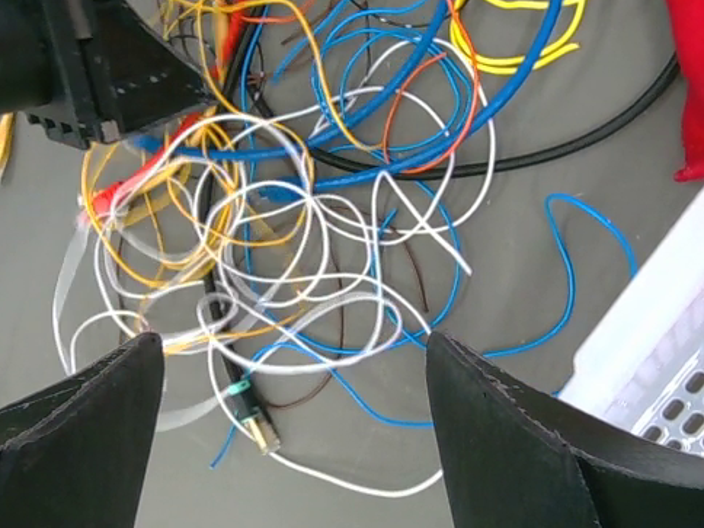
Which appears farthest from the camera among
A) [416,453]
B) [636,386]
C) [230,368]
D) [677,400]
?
[230,368]

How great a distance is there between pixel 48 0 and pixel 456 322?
24.1 centimetres

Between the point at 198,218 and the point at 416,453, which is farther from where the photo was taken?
the point at 198,218

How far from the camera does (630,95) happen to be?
0.951 ft

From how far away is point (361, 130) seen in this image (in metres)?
0.327

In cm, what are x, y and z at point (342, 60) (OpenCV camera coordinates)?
(-0.6, -11.8, 33.1)

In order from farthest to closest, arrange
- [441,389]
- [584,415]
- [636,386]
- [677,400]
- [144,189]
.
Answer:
[144,189] → [677,400] → [636,386] → [441,389] → [584,415]

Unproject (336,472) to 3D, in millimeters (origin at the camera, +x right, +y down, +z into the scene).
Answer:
(-9, 116, 316)

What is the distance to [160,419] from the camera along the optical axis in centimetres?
34.9

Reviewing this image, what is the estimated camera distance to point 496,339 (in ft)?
0.978

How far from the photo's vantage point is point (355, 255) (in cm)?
32.1

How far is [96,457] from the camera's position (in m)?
0.095

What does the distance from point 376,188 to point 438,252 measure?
49 millimetres

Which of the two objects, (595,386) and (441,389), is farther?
(595,386)

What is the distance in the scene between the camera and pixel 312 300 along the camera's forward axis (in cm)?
32.6

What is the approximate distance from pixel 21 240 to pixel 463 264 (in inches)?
12.20

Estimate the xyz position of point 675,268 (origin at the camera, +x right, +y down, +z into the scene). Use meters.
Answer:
(0.102, 0.001, 0.187)

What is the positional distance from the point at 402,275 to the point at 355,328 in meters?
0.039

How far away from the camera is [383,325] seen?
31.4 cm

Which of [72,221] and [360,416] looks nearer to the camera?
[360,416]

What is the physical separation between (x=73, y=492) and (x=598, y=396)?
0.529ft

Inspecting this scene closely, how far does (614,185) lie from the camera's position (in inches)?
11.36
